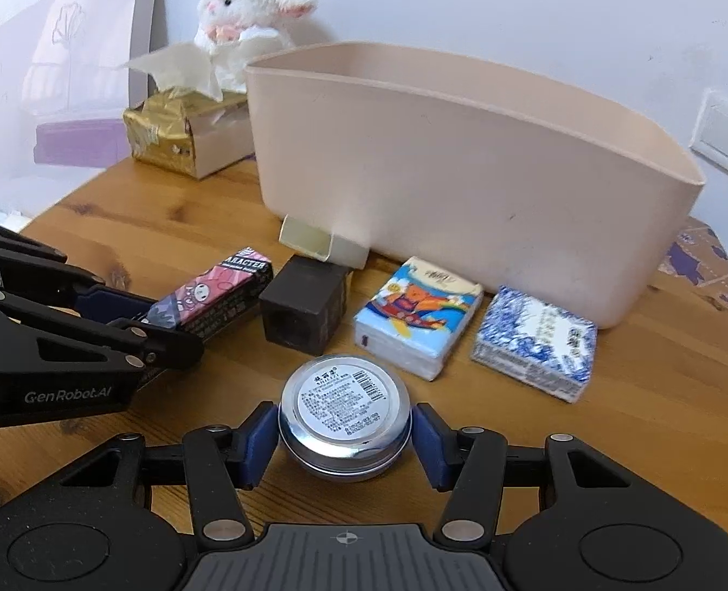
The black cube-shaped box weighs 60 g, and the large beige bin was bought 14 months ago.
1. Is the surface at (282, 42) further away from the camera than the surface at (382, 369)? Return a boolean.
True
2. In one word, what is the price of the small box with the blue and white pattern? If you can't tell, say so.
Unknown
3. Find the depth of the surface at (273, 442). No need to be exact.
5 inches
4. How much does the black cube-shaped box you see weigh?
The black cube-shaped box weighs 60 g.
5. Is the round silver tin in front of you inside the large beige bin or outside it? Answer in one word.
Outside
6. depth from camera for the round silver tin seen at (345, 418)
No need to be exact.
5 inches
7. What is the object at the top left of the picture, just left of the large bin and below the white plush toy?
A gold pack of tissues
